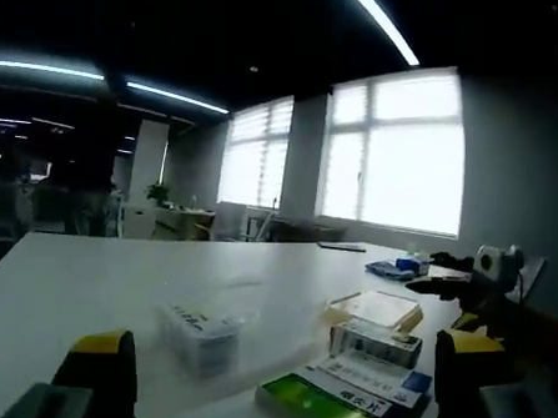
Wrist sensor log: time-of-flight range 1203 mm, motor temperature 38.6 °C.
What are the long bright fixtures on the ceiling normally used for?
They are normally used to light up the room.
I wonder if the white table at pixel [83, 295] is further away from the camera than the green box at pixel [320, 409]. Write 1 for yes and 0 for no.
1
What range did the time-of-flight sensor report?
The time-of-flight sensor reported a range of 1203 mm.
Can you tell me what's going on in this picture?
A gripper's two dark, yellow-marked fingers reach over a white table holding several small boxes and other items, in a dim room with bright windows.
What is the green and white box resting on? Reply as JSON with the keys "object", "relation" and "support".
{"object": "green and white box", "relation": "on", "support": "white table"}
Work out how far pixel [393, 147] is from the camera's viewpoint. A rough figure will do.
103in
